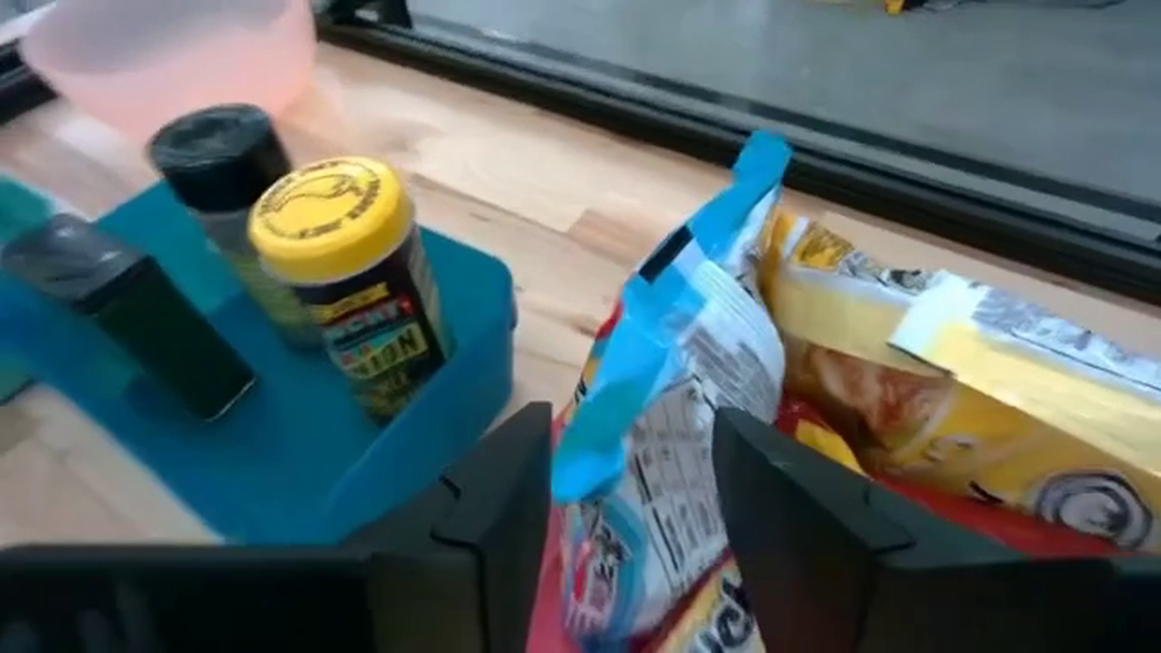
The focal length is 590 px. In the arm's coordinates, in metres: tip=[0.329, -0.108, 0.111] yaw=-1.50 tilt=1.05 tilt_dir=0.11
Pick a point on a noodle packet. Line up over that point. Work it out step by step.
Noodle packet: at (686, 347)
Going straight down, the gripper lands at: (639, 431)
Gap right in the image ≈ 0.010 m
Gap up in the image ≈ 0.020 m
Image right, in the arm's axes = (cos(yaw), sin(yaw)) = (cos(-1.50), sin(-1.50)) = (0.071, -0.997)
Image up, in the arm's axes = (-sin(yaw), cos(yaw)) = (0.997, 0.071)
Move = gap right × image right + gap up × image up = 0.010 × (0.071, -0.997) + 0.020 × (0.997, 0.071) = (0.021, -0.009) m
Goal = tip + move = (0.329, -0.108) + (0.021, -0.009) = (0.350, -0.117) m
Distance to move = √(0.021² + (-0.009)²) = 0.023 m
Lined up before the move (within 0.02 m)? 0.023 ≥ 0.02, so no
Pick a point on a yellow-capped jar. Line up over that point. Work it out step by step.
Yellow-capped jar: at (332, 224)
Going straight down, the gripper lands at: (639, 431)
Gap right in the image ≈ -0.086 m
Gap up in the image ≈ 0.079 m
Image right, in the arm's axes = (cos(yaw), sin(yaw)) = (cos(-1.50), sin(-1.50)) = (0.071, -0.997)
Image up, in the arm's axes = (-sin(yaw), cos(yaw)) = (0.997, 0.071)
Move = gap right × image right + gap up × image up = -0.086 × (0.071, -0.997) + 0.079 × (0.997, 0.071) = (0.073, 0.091) m
Goal = tip + move = (0.329, -0.108) + (0.073, 0.091) = (0.402, -0.017) m
Distance to move = √(0.073² + 0.091²) = 0.117 m
Lined up before the move (within 0.02 m)? 0.117 ≥ 0.02, so no
